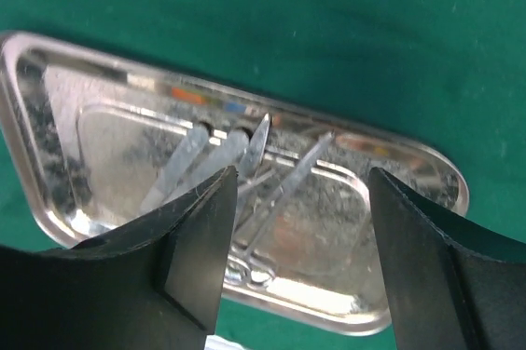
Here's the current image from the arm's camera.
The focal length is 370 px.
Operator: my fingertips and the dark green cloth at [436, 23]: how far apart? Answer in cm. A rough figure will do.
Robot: I'd put it at 8 centimetres.
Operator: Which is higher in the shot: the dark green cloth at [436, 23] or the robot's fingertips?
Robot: The dark green cloth at [436, 23] is higher in the shot.
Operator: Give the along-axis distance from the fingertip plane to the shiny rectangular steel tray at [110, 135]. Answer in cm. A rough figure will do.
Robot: Roughly 5 centimetres.
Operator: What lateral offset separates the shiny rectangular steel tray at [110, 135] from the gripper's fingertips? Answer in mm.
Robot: Something like 109 millimetres left.
